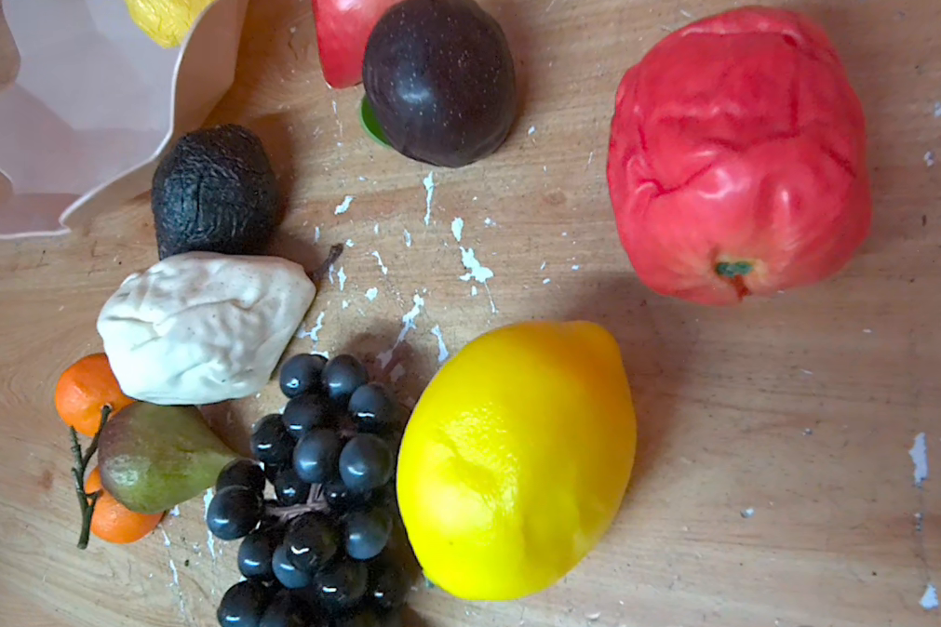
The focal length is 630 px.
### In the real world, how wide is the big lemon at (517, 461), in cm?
7.1 centimeters

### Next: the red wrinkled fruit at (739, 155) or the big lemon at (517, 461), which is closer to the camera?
the red wrinkled fruit

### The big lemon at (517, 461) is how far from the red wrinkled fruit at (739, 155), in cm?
9.2 centimeters

